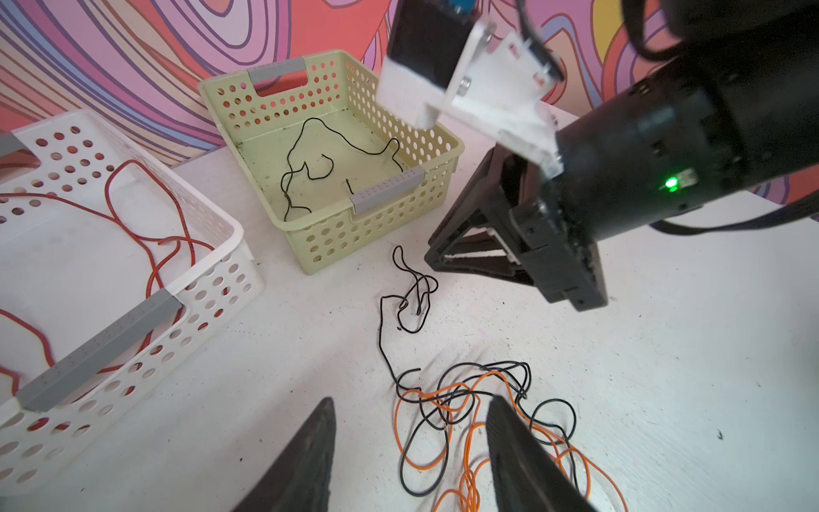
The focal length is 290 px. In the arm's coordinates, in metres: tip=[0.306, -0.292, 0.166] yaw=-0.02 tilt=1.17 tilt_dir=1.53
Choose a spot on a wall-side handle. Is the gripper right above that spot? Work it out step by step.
Wall-side handle: at (75, 368)
Spot straight below the gripper: (400, 470)
Offset right in the picture ≈ -0.191 m
Offset up in the picture ≈ 0.039 m
Picture right, in the arm's axes = (cos(yaw), sin(yaw)) = (cos(-0.02), sin(-0.02)) = (1.000, -0.020)
Picture up, in the arm's axes = (-sin(yaw), cos(yaw)) = (0.020, 1.000)
Move = offset right · picture right + offset up · picture up = -0.191 · (1.000, -0.020) + 0.039 · (0.020, 1.000) = (-0.190, 0.043) m
Target = tip + move = (0.306, -0.292) + (-0.190, 0.043) = (0.116, -0.249) m
Distance to move = √((-0.190)² + 0.043²) = 0.195 m
Lined up (within 0.02 m)? 0.195 ≥ 0.02, so no
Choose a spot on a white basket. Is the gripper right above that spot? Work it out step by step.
White basket: at (75, 271)
Spot straight below the gripper: (400, 470)
Offset right in the picture ≈ -0.334 m
Offset up in the picture ≈ 0.157 m
Picture right, in the arm's axes = (cos(yaw), sin(yaw)) = (cos(-0.02), sin(-0.02)) = (1.000, -0.020)
Picture up, in the arm's axes = (-sin(yaw), cos(yaw)) = (0.020, 1.000)
Move = offset right · picture right + offset up · picture up = -0.334 · (1.000, -0.020) + 0.157 · (0.020, 1.000) = (-0.331, 0.164) m
Target = tip + move = (0.306, -0.292) + (-0.331, 0.164) = (-0.025, -0.128) m
Distance to move = √((-0.331)² + 0.164²) = 0.369 m
Lined up (within 0.02 m)? 0.369 ≥ 0.02, so no
